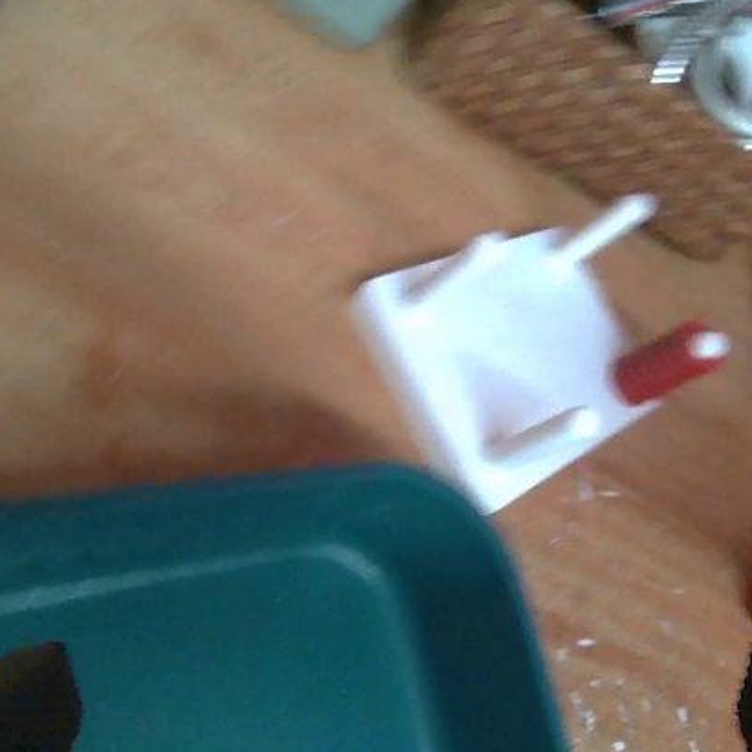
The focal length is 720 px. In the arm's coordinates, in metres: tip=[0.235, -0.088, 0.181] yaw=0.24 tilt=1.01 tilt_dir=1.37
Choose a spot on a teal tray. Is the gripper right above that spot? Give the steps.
Teal tray: pixel (307, 653)
Where the gripper would land: (114, 719)
Gap right in the image ≈ 0.066 m
Gap up in the image ≈ 0.024 m
Image right, in the arm's axes = (cos(yaw), sin(yaw)) = (cos(0.24), sin(0.24)) = (0.971, 0.238)
Image up, in the arm's axes = (-sin(yaw), cos(yaw)) = (-0.238, 0.971)
Move = gap right × image right + gap up × image up = 0.066 × (0.971, 0.238) + 0.024 × (-0.238, 0.971) = (0.058, 0.039) m
New position = tip + move = (0.235, -0.088) + (0.058, 0.039) = (0.293, -0.049) m
Distance to move = √(0.058² + 0.039²) = 0.070 m
Lined up (within 0.02 m)? 0.070 ≥ 0.02, so no
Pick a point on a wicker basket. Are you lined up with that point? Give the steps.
Wicker basket: pixel (503, 48)
Where the gripper would land: (114, 719)
Gap right in the image ≈ 0.133 m
Gap up in the image ≈ 0.333 m
Image right, in the arm's axes = (cos(yaw), sin(yaw)) = (cos(0.24), sin(0.24)) = (0.971, 0.238)
Image up, in the arm's axes = (-sin(yaw), cos(yaw)) = (-0.238, 0.971)
Move = gap right × image right + gap up × image up = 0.133 × (0.971, 0.238) + 0.333 × (-0.238, 0.971) = (0.050, 0.355) m
New position = tip + move = (0.235, -0.088) + (0.050, 0.355) = (0.285, 0.267) m
Distance to move = √(0.050² + 0.355²) = 0.359 m
Lined up (within 0.02 m)? 0.359 ≥ 0.02, so no
